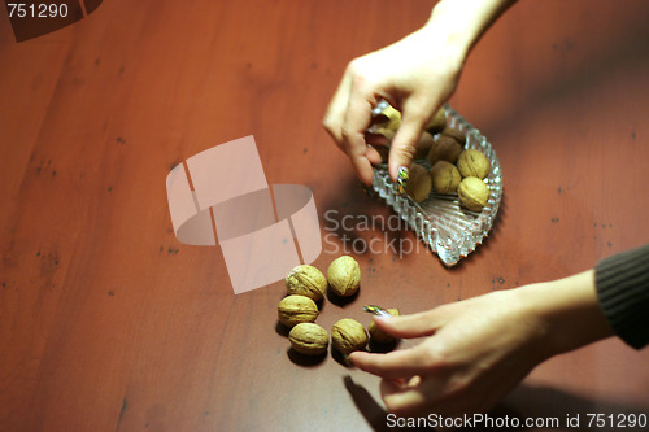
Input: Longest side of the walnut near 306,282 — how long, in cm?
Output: Approx. 3.7 centimeters.
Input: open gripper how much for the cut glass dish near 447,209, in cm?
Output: Approx. 11.7 centimeters.
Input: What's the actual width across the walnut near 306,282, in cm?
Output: Approx. 2.7 centimeters.
